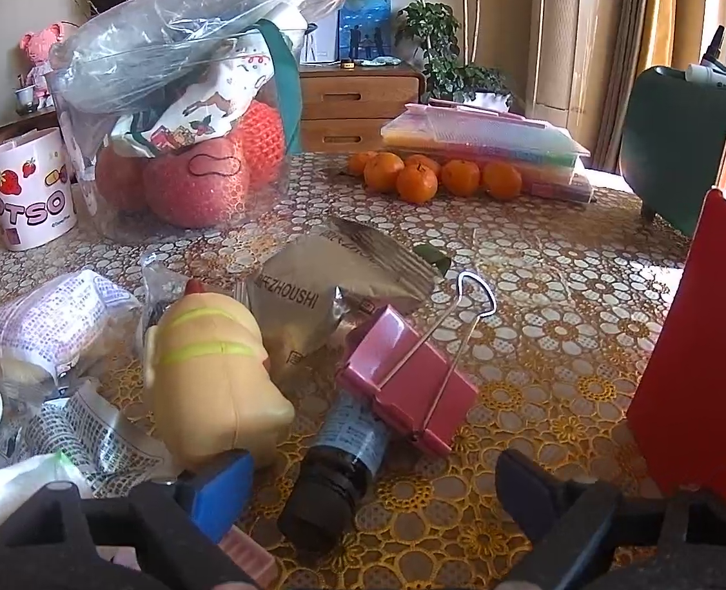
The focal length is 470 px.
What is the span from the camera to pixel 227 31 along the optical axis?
0.320 meters

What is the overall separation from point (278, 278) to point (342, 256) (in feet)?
0.103

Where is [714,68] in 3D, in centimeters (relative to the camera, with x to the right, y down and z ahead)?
(30.4, -21.1, 30.5)

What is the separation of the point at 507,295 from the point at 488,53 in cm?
161.4

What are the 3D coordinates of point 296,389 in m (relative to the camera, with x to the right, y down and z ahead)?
(-0.029, 0.040, 0.202)

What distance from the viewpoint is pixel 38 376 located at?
0.170 metres

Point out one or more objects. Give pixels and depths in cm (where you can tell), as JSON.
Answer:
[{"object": "dark bottle", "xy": [338, 471], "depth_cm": 14.6}, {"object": "pink binder clip", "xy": [407, 382], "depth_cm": 16.6}, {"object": "lace-covered desk", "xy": [550, 316]}]

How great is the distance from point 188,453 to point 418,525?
0.082 metres

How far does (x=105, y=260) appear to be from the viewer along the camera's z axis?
0.328 metres

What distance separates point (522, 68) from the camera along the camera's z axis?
1.588m

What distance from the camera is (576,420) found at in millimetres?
190

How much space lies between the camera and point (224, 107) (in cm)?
33.1

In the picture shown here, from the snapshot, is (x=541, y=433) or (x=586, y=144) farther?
(x=586, y=144)

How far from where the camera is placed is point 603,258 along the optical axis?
324mm

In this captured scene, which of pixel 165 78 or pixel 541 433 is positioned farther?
pixel 165 78

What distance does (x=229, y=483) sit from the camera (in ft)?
0.355

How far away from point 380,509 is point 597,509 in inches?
3.85

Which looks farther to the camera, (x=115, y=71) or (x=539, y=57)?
(x=539, y=57)
